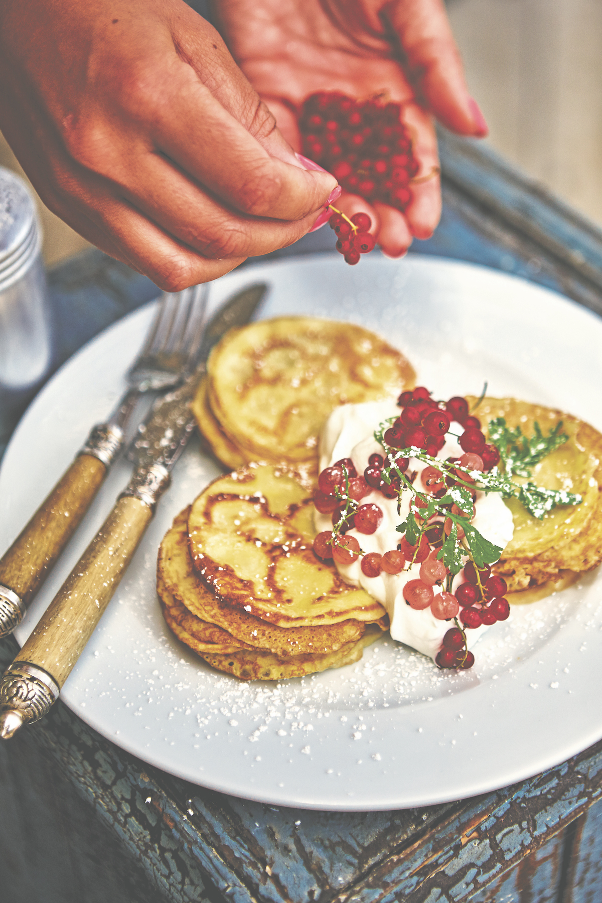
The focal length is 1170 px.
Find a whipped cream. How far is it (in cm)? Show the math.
Location: (386, 538)
Edge pixels: (354, 405), (440, 648)
Size in pixels = √((440 − 354)² + (648 − 405)²) = 258 px
Real size ≈ 10.3 cm
Distance from the camera = focal length × real size ÷ size in pixels = 1170 × 10.3 ÷ 258 = 46.7 cm
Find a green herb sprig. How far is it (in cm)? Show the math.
Location: (524, 446)
Edge pixels: (490, 439), (553, 451)
Size in pixels = √((553 − 490)² + (451 − 439)²) = 64 px
Real size ≈ 2.7 cm
Distance from the camera = focal length × real size ÷ size in pixels = 1170 × 2.7 ÷ 64 = 49.4 cm
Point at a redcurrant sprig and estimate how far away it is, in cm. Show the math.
Location: (352, 234)
Edge pixels: (331, 204), (358, 260)
Size in pixels = √((358 − 331)² + (260 − 204)²) = 62 px
Real size ≈ 2.5 cm
Distance from the camera = focal length × real size ÷ size in pixels = 1170 × 2.5 ÷ 62 = 47.2 cm
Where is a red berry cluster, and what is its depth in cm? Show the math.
Location: (424, 552)
Edge pixels: (400, 397), (457, 665)
Size in pixels = √((457 − 400)² + (665 − 397)²) = 274 px
Real size ≈ 10.8 cm
Distance from the camera = focal length × real size ÷ size in pixels = 1170 × 10.8 ÷ 274 = 46.1 cm
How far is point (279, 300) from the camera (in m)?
0.631
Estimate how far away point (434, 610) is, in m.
0.450
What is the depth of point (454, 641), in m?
0.454
